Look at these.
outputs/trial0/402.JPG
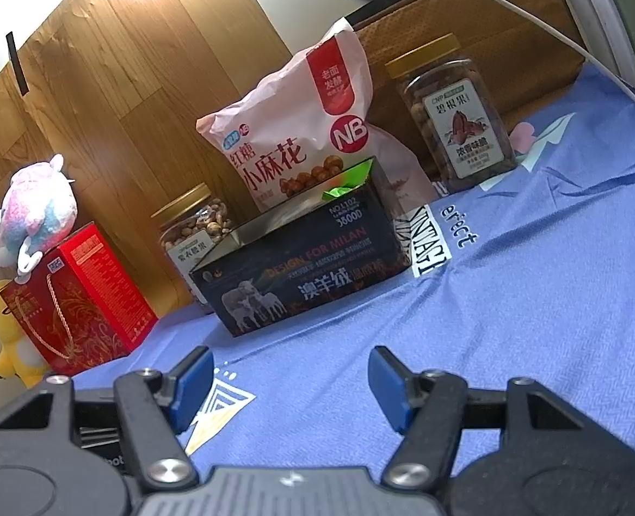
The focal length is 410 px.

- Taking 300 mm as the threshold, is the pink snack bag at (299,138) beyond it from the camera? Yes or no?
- yes
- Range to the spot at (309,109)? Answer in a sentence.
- It's roughly 458 mm from the lens.
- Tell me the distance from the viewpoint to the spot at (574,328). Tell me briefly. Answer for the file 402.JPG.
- Depth: 187 mm.
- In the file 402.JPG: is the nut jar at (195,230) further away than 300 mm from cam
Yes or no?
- yes
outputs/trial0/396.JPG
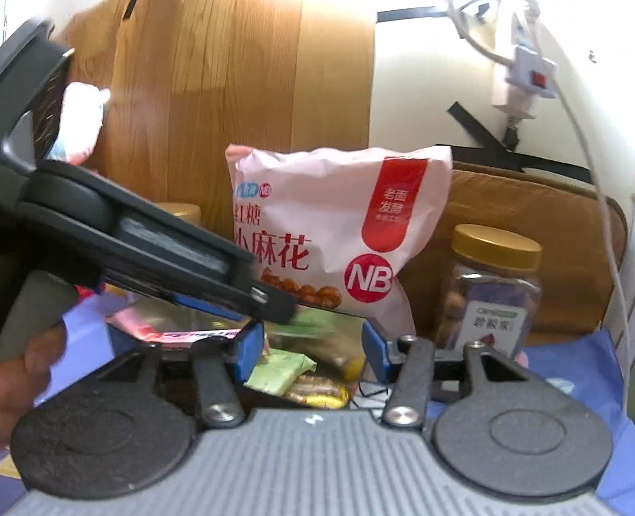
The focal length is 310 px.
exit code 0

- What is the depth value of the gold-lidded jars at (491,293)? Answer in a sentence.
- The gold-lidded jars at (491,293) sit about 231 mm away.
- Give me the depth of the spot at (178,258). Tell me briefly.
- 87 mm.
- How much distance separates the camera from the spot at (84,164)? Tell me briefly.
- Somewhere near 396 mm.
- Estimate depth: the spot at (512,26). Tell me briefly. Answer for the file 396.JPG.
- Somewhere near 205 mm.
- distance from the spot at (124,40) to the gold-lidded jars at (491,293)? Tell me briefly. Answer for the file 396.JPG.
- roughly 613 mm
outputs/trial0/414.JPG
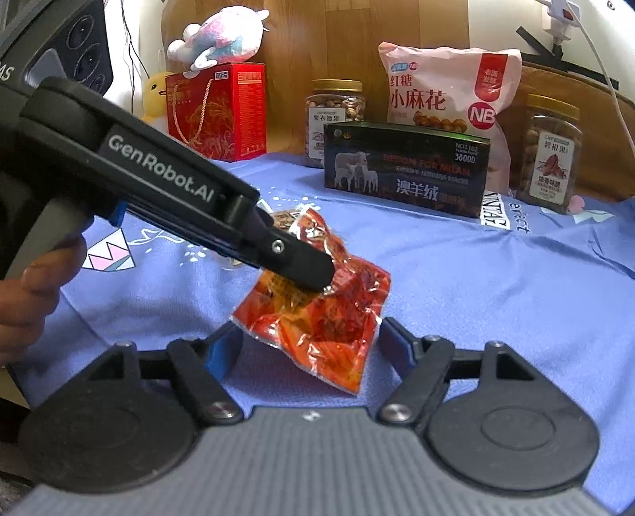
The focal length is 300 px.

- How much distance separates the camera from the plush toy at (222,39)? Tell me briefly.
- Close to 404 mm.
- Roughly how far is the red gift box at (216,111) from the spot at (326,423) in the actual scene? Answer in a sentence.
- I'd say 571 mm.
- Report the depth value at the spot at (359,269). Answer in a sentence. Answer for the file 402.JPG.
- The spot at (359,269) sits about 359 mm away.
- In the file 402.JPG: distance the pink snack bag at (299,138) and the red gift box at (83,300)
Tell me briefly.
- Just about 389 mm.
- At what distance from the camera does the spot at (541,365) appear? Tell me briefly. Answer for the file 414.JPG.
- 120 mm from the camera.
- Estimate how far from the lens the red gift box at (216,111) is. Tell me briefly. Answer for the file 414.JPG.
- Roughly 497 mm from the viewpoint.
